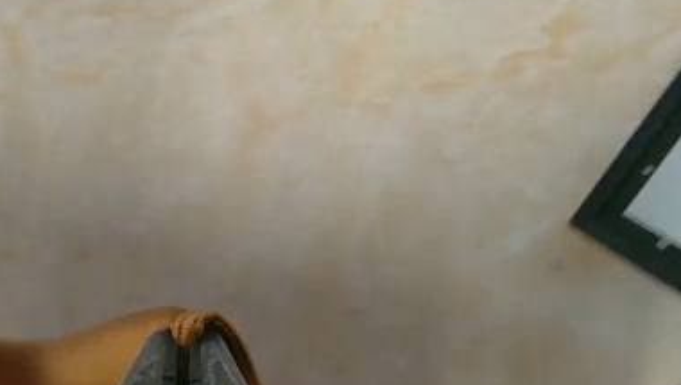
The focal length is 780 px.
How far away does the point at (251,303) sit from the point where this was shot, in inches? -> Estimated at 16.7 in.
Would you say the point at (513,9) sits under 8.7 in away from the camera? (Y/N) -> N
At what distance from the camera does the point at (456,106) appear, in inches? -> Somewhere near 15.3 in.
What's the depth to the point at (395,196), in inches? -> 15.6 in from the camera.
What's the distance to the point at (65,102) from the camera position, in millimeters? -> That's 545 mm.
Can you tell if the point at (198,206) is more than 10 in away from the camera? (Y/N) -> Y
